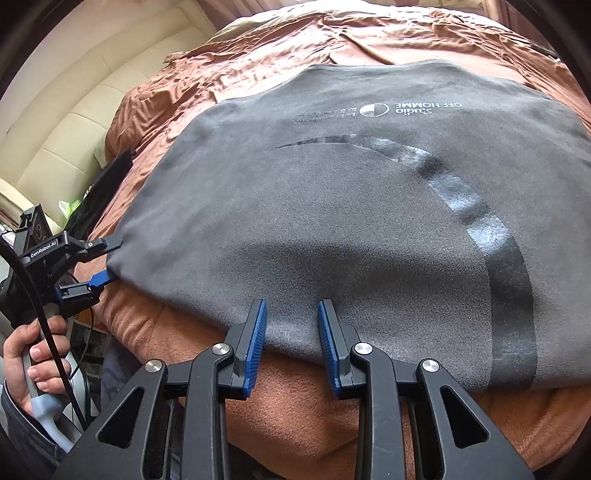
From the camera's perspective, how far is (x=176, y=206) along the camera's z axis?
228 millimetres

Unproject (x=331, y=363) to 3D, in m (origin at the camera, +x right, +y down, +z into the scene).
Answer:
(0.015, 0.046, 0.084)

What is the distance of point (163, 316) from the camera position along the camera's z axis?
181mm

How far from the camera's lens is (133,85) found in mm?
755

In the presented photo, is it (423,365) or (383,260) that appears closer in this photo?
(423,365)

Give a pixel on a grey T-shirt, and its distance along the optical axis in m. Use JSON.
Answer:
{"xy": [332, 207], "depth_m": 0.150}

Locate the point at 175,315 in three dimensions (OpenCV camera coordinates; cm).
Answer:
(-10.3, 5.8, 17.7)

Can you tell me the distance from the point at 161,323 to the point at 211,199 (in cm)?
12.6

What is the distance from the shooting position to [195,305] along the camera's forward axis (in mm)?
155

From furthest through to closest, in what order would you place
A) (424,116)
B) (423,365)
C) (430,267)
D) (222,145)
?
(222,145), (424,116), (430,267), (423,365)

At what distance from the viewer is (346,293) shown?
0.415 ft

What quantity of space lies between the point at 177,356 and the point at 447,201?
0.729 feet

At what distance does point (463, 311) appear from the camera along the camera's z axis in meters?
0.093

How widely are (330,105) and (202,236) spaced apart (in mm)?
190

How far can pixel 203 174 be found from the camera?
0.794 feet

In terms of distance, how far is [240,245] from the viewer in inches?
6.47

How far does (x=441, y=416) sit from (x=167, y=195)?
0.314 meters

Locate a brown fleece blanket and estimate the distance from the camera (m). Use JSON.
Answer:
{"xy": [296, 399], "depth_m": 0.114}

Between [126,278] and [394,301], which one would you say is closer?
[394,301]
